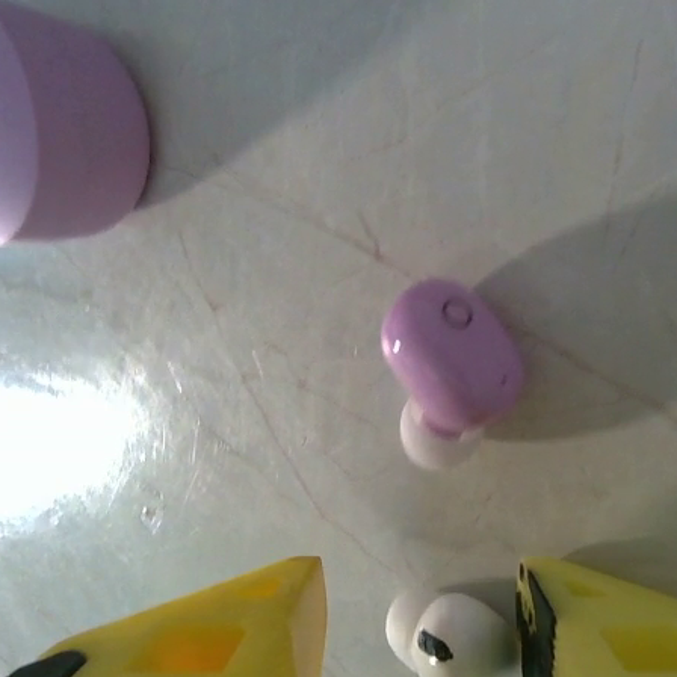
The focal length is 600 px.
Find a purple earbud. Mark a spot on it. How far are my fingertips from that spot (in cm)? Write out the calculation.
Where the fingertips would meet: pixel (421, 588), depth: about 9.3 cm
Purple earbud: pixel (454, 355), depth: about 7.6 cm
Ahead = object depth - fingertip depth = 7.6 - 9.3 = -1.7 cm
Right of the fingertips: about 0.4 cm
Down from the fingertips: about -3.6 cm
Distance = sqrt(ahead^2 + right^2 + down^2) = sqrt((-1.7)^2 + 0.4^2 + (-3.6)^2) = 4.0 cm
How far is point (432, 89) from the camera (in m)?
0.082
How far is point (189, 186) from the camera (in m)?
0.109
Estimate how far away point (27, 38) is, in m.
0.091
